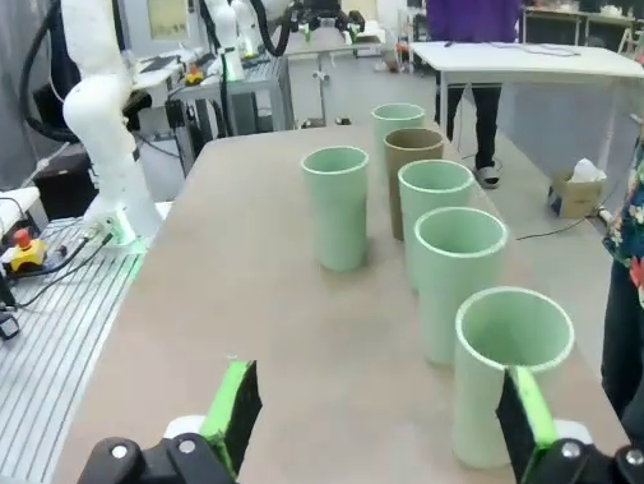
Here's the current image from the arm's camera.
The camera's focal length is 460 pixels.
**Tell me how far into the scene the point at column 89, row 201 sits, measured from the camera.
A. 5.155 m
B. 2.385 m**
B. 2.385 m

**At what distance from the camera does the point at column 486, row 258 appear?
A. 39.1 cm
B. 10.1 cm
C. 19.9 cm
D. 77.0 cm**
A. 39.1 cm

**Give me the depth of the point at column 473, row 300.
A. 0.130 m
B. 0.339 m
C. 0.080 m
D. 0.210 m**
B. 0.339 m

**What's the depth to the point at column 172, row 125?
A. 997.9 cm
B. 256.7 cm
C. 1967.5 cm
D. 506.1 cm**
B. 256.7 cm

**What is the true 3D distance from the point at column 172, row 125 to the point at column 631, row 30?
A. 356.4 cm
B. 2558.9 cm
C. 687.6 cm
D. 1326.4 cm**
C. 687.6 cm

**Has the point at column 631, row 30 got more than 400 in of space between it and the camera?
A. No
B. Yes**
A. No

